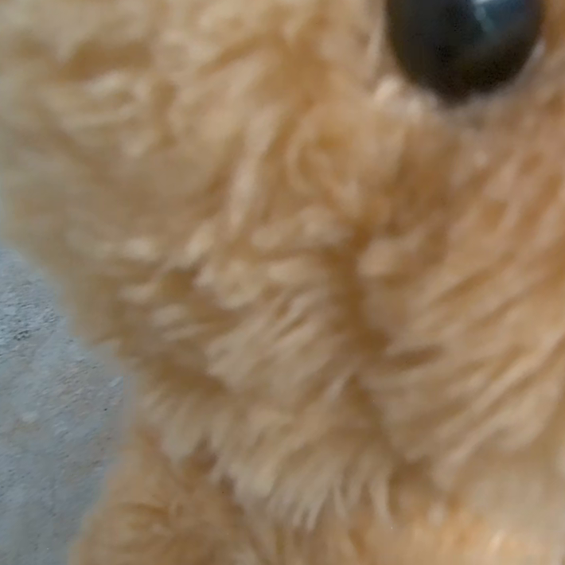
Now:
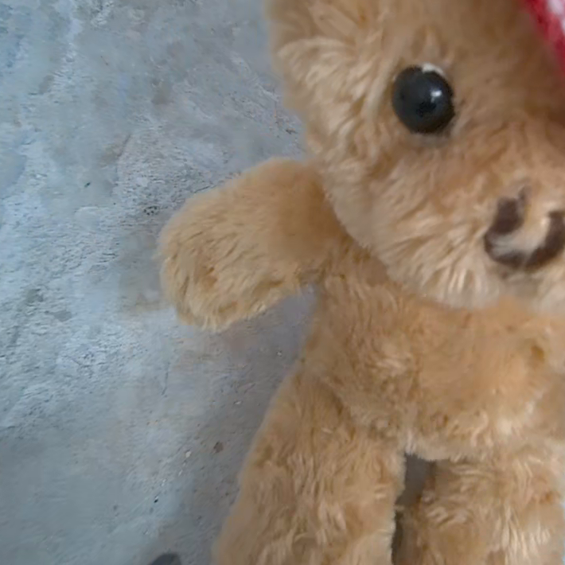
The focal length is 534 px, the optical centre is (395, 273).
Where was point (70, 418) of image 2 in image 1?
out of view
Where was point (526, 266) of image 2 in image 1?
moved
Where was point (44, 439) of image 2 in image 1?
out of view
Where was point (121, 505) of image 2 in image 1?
out of view
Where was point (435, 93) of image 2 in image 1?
moved
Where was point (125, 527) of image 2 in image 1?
out of view
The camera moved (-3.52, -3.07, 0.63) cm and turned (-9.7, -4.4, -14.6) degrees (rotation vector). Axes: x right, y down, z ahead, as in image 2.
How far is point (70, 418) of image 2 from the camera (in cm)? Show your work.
In image 1: out of view, so can't triangulate
Estimated depth ≈ 20.7 cm
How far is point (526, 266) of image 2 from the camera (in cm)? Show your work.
In image 1: it moved, so can't triangulate
Estimated depth ≈ 10.2 cm
